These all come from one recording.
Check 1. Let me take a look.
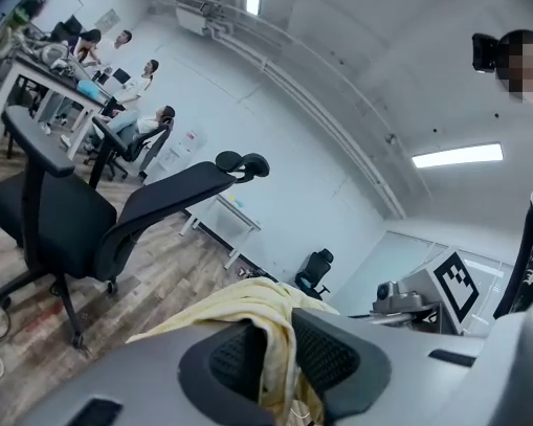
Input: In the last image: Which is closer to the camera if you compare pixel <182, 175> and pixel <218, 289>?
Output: pixel <182, 175>
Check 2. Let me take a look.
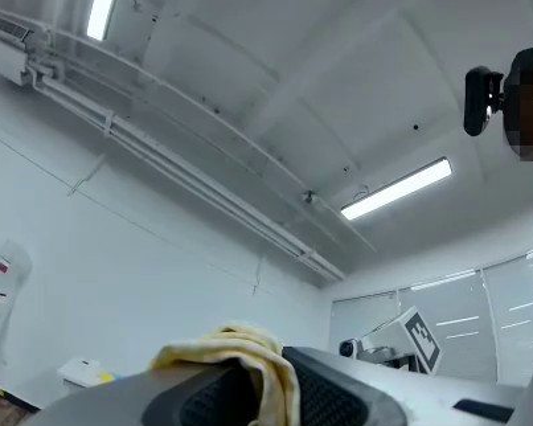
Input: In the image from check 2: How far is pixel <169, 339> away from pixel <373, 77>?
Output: 11.4 ft
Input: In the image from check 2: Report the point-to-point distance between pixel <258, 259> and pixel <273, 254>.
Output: 1.0 ft
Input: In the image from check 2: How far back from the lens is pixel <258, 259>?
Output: 9.0 ft
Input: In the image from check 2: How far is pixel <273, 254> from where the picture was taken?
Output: 9.7 ft
